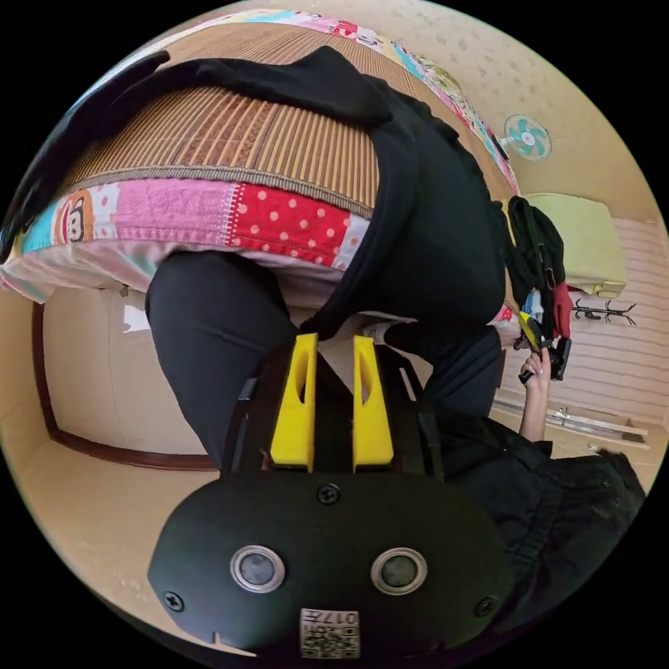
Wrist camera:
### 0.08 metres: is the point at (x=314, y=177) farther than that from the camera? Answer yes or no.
yes

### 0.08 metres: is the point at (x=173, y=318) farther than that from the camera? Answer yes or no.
yes

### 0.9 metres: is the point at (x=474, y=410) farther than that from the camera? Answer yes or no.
no

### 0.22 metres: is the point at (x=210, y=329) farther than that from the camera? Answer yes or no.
no

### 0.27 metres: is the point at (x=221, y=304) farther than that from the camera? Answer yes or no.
no

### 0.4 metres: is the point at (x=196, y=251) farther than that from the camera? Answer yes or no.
no

